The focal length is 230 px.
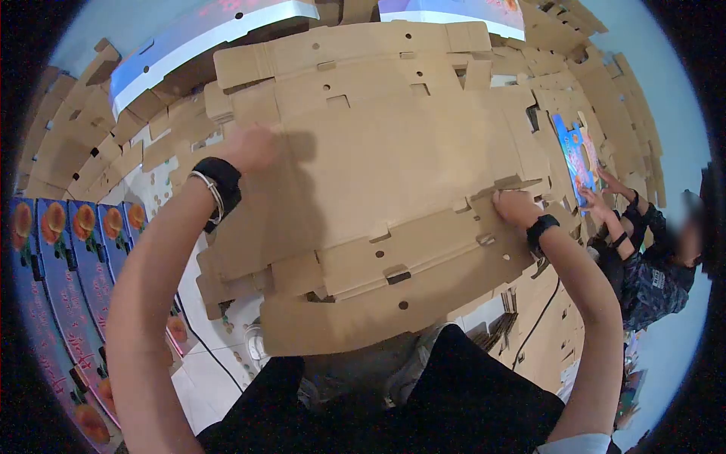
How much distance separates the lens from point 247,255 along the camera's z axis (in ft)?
1.21

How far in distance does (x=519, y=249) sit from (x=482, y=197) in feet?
0.46

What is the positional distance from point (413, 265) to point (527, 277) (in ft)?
1.30

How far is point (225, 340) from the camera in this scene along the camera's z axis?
0.44m

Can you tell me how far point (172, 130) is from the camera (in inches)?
16.47

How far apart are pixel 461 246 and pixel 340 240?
0.21m

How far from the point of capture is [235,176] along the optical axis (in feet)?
1.19

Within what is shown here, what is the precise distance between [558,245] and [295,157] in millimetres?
457

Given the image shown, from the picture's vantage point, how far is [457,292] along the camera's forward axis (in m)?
0.31

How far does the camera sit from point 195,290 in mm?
423

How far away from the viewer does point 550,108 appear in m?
0.58

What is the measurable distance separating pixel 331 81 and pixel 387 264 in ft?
1.16

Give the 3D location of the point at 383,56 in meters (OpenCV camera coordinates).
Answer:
(0.041, -0.345, 0.392)

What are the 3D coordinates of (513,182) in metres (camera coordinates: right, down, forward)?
(0.341, -0.090, 0.445)

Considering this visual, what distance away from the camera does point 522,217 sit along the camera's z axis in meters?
0.36

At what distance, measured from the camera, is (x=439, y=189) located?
1.421 feet

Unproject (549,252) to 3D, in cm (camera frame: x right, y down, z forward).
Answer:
(27.7, 4.5, 26.2)
